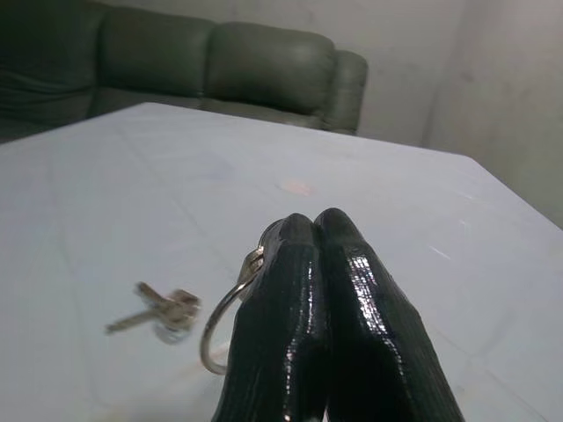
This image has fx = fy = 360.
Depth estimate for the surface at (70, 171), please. 406 millimeters
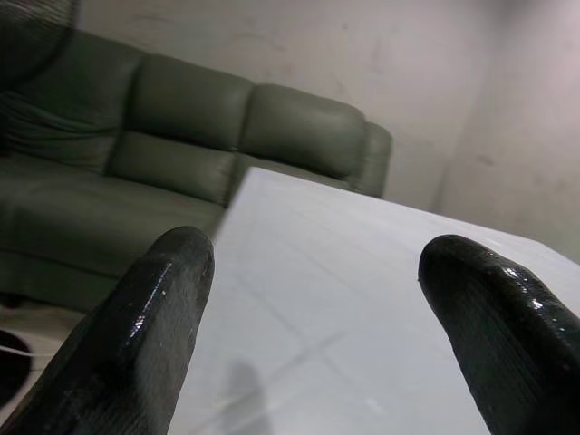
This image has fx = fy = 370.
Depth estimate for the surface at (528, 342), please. 62 millimeters
